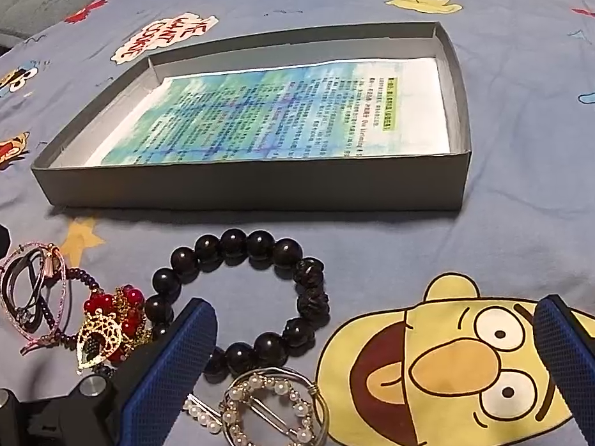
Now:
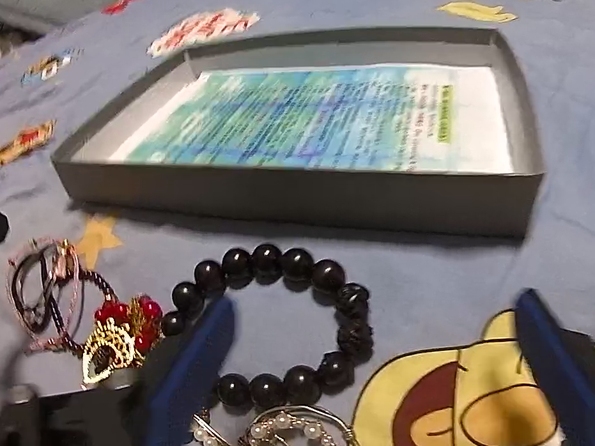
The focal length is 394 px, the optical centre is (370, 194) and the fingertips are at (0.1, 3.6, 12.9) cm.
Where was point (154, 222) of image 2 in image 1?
[131, 219]
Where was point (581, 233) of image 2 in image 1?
[514, 204]
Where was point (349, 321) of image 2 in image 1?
[306, 290]
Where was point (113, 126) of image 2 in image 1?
[86, 134]
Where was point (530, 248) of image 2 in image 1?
[465, 219]
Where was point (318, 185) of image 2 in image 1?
[276, 175]
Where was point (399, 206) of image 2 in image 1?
[348, 189]
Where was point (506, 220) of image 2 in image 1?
[443, 195]
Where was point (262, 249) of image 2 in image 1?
[229, 234]
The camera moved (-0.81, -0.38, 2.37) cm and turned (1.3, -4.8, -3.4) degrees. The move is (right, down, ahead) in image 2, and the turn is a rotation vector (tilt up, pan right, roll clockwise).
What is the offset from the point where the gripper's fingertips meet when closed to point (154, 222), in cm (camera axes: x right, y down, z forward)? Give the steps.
Match in image 1: (131, 219)
Lens distortion: too large to triangulate
Depth by eye ~ 20.0 cm
Right of the camera ~ -12.3 cm
Down from the camera ~ 1.6 cm
Offset = (right, down, depth) - fingertips = (-12.3, 1.6, 20.0) - (0.1, 3.6, 12.9) = (-12.4, -2.0, 7.1) cm
Between the fingers? no
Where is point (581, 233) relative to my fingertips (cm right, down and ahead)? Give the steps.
Match in image 1: (514, 204)
Lens distortion: too large to triangulate
Depth by eye ~ 16.4 cm
Right of the camera ~ 9.8 cm
Down from the camera ~ 1.8 cm
Offset = (right, down, depth) - fingertips = (9.8, 1.8, 16.4) - (0.1, 3.6, 12.9) = (9.7, -1.8, 3.5) cm
Between the fingers? no
